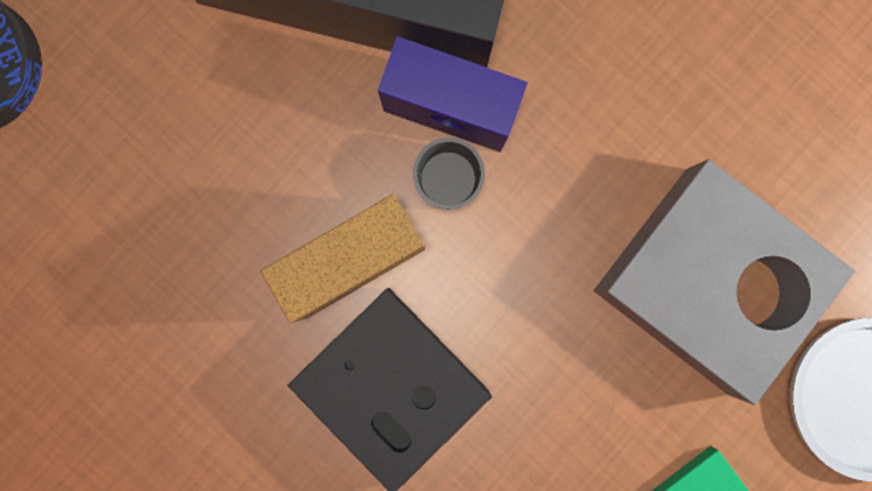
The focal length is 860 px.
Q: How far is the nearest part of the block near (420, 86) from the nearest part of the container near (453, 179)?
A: 0.5 cm
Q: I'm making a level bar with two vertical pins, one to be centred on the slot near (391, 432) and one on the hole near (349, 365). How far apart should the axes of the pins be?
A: 3.9 cm
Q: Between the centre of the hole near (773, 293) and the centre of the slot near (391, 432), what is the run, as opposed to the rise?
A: 19.8 cm
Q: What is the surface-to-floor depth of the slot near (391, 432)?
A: 1.2 cm
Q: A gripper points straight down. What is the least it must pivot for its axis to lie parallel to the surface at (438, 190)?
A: 90 degrees
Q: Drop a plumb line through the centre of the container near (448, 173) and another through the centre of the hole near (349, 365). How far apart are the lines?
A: 10.7 cm
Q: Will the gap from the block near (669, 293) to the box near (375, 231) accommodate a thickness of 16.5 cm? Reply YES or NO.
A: NO
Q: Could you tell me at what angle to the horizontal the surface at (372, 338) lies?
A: 0 degrees
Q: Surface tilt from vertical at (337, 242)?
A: 90 degrees
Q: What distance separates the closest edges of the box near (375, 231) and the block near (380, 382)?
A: 0.8 cm
